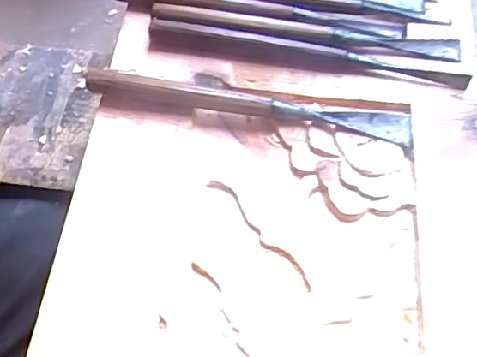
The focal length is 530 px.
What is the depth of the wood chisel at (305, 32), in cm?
44.0
